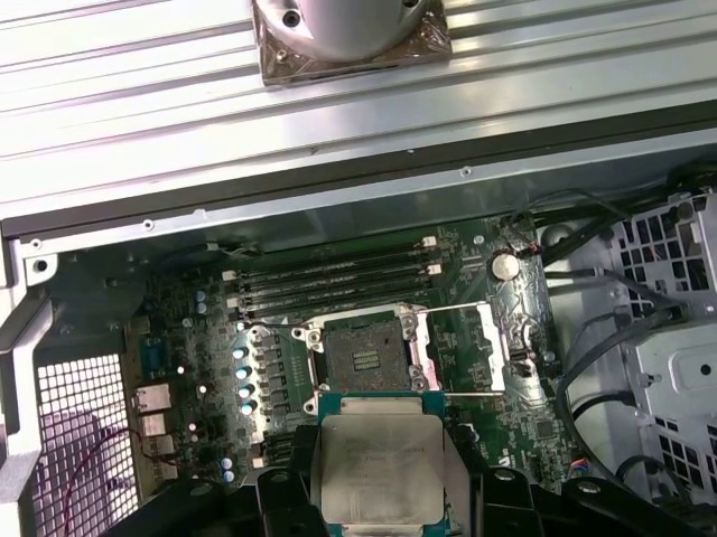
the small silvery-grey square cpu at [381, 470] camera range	15.8 centimeters
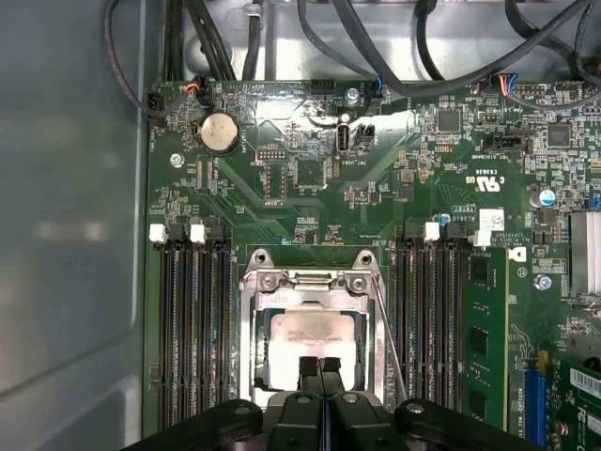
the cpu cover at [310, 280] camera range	19.2 centimeters
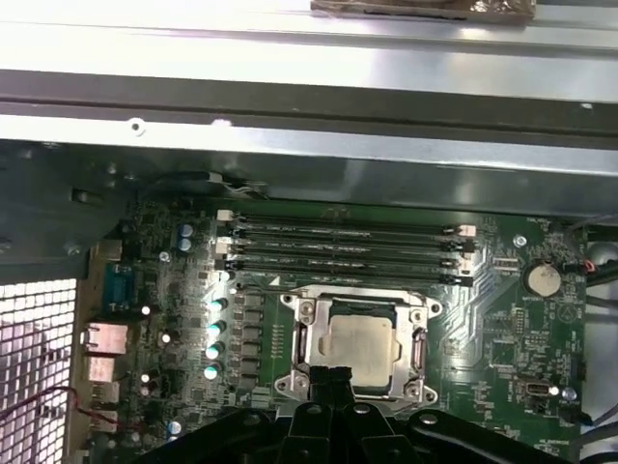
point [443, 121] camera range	9.9 centimeters
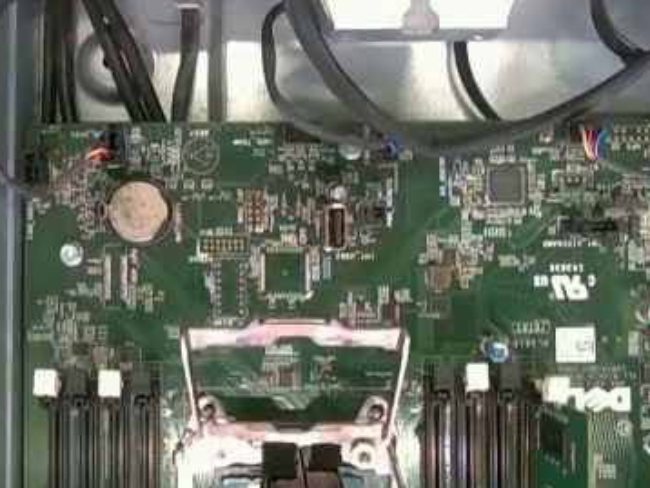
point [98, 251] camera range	23.8 centimeters
